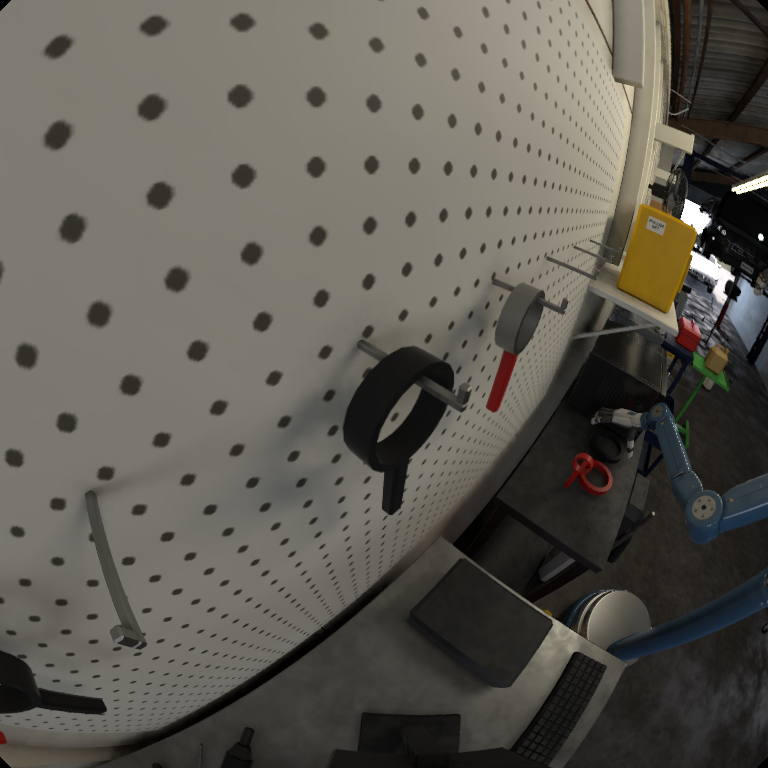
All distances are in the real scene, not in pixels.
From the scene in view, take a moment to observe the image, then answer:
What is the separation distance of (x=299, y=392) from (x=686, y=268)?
133.4 cm

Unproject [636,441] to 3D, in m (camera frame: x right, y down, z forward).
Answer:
(1.132, 0.258, 1.123)

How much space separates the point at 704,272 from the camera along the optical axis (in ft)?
26.164

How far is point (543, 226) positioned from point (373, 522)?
0.493 m

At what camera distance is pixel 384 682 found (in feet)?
1.680

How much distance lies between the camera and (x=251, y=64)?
79 millimetres

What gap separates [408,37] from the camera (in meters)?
0.110

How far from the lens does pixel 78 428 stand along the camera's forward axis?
101mm

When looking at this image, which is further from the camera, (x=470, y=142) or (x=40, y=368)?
(x=470, y=142)

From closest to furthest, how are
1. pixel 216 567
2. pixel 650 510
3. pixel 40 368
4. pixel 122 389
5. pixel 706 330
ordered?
pixel 40 368 → pixel 122 389 → pixel 216 567 → pixel 650 510 → pixel 706 330

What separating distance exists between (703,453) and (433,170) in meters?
4.326

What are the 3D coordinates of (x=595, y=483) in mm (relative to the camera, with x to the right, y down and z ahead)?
(779, 367, 974)

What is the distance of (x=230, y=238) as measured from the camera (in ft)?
0.403

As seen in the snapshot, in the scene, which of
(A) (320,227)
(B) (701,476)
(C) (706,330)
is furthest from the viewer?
(C) (706,330)

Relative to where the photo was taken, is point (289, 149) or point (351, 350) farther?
point (351, 350)

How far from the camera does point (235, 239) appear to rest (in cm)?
12.5

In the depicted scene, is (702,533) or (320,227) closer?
(320,227)

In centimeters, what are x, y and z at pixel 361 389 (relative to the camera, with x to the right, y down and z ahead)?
(-1.3, 0.3, 19.3)

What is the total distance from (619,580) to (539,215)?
2.459m

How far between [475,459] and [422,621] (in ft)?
1.325

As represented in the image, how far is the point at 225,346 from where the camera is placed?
14.9 cm

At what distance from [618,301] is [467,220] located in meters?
1.026

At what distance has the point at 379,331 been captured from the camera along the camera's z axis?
23.6cm
